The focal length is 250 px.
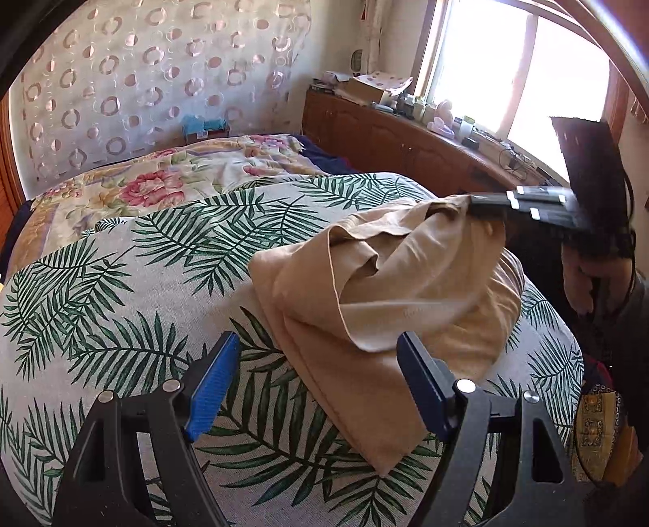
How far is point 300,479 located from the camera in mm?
103

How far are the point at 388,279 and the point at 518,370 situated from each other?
177mm

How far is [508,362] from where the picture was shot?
0.179m

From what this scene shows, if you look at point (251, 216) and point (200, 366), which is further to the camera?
point (251, 216)

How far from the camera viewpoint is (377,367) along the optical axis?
139 millimetres

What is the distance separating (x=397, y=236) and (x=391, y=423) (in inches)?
5.20

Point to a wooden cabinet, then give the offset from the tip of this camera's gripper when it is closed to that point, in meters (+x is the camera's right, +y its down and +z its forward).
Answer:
(385, 138), offset (0.415, -0.862, 1.219)

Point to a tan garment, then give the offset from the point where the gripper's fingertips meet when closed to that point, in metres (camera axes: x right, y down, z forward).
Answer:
(385, 292), offset (0.044, -0.022, 0.030)

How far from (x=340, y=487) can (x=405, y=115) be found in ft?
6.065

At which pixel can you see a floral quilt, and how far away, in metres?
(162, 178), 0.762 metres

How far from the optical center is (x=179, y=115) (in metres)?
1.303

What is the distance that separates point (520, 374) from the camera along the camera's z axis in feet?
0.557

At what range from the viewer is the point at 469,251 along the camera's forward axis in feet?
0.567

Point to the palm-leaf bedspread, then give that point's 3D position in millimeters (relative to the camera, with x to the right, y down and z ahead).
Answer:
[162,264], at (-136, -8, 189)

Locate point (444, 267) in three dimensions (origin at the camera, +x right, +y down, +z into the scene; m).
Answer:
(0.092, -0.004, 0.167)

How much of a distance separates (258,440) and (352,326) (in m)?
0.088

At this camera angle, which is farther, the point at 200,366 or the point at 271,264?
the point at 271,264

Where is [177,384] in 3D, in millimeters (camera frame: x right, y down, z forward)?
(-48, 38, 69)

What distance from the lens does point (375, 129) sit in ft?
4.537

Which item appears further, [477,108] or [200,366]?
[477,108]

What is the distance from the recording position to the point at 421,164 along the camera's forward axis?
48.67 inches
